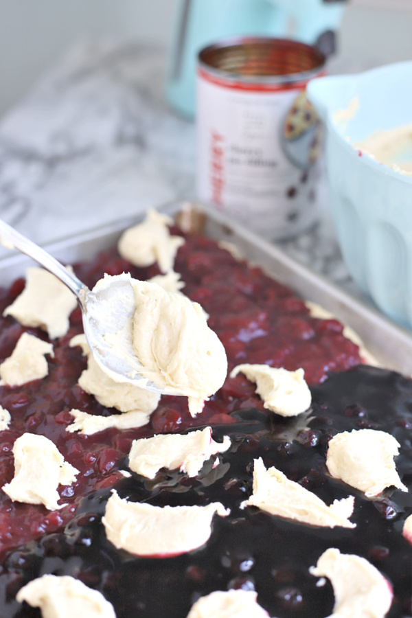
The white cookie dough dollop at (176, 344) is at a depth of 42.3 cm.
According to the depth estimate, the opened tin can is 53.4 cm from the camera.
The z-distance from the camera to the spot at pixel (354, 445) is 41.5 cm.
